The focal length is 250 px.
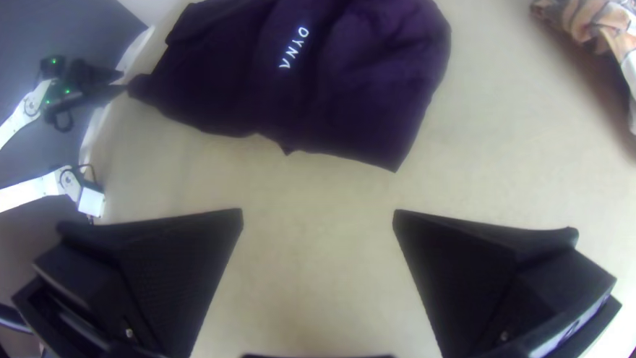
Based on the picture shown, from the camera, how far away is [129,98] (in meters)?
0.472

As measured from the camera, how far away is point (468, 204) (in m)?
0.149

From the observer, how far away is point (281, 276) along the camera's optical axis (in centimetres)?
19.1

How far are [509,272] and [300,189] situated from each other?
0.174 meters

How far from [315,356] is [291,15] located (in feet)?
1.001

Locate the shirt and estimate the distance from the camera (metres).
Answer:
(333, 95), 0.172 metres

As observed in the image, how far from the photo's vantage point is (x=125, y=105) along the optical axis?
476mm

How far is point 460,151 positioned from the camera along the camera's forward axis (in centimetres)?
16.0

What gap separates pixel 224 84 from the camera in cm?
27.8

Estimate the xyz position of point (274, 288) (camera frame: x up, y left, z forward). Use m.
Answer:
(-0.091, 0.036, 0.191)

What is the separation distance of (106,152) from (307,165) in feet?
1.898

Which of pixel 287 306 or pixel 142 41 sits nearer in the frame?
pixel 287 306

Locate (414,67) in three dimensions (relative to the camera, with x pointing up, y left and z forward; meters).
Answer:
(0.078, -0.069, 0.154)

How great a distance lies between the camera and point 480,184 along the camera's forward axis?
14.8cm

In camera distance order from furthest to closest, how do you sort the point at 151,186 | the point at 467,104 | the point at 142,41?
the point at 142,41, the point at 151,186, the point at 467,104

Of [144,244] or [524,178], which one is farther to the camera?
[524,178]

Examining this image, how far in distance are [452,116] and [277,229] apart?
168 millimetres

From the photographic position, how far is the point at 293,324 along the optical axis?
0.175 meters
